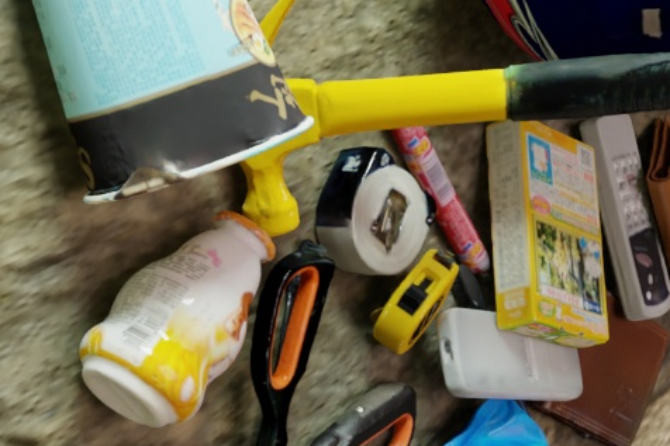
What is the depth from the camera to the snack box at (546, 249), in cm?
84.7
